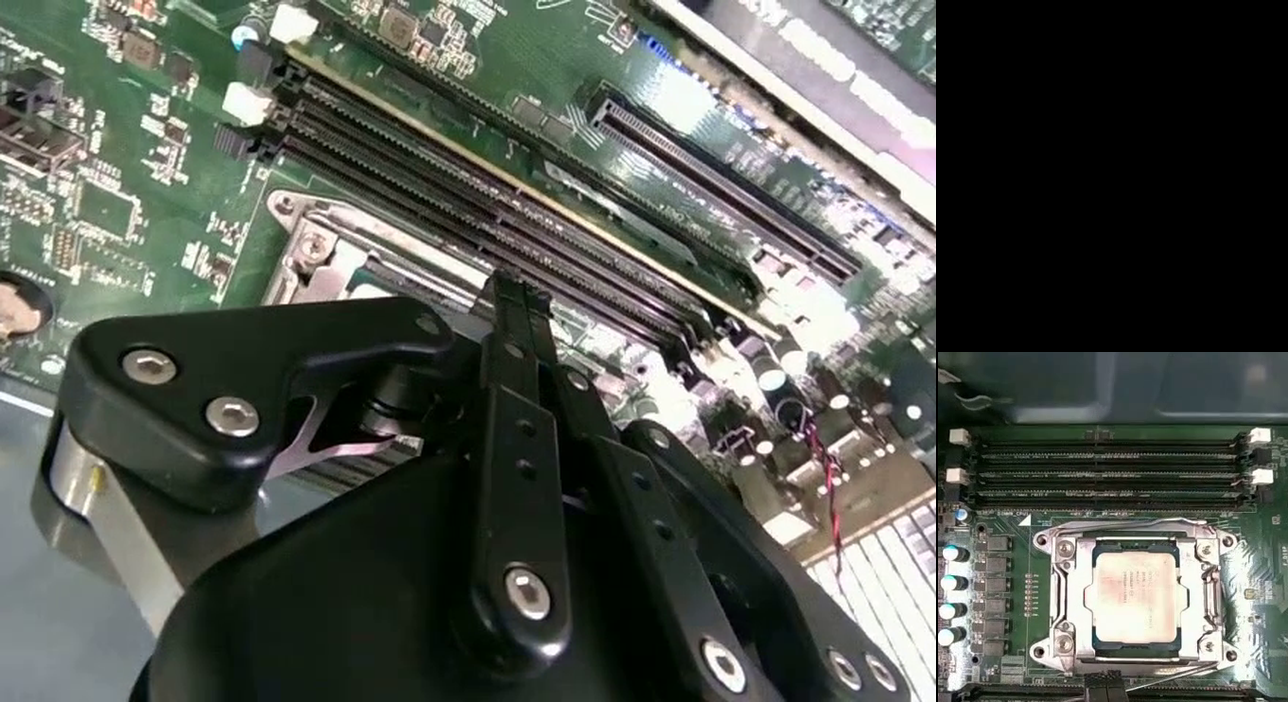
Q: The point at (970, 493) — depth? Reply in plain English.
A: 7.0 inches, roughly.
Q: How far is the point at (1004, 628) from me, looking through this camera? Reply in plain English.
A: Depth: 6.9 inches.
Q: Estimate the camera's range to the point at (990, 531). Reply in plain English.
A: Close to 7.5 inches.
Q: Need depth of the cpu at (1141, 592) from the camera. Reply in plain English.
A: Estimated at 7.1 inches.
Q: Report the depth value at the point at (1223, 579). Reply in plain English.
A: Looks like 7.5 inches.
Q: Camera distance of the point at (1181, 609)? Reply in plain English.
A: About 7.2 inches from the camera.
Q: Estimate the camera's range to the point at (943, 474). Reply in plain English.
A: Estimated at 7.6 inches.
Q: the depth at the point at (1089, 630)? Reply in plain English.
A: The depth is 7.0 inches.
